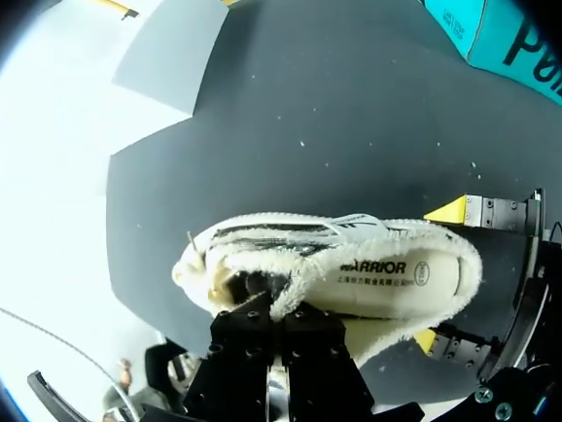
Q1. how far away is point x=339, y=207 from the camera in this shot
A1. About 0.174 m.

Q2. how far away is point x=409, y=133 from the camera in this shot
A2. About 0.148 m.

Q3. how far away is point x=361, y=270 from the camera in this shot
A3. About 0.137 m.

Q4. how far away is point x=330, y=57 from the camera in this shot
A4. About 0.179 m.

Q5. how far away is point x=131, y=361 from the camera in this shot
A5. About 0.960 m.

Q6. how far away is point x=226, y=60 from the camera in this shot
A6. About 0.241 m.

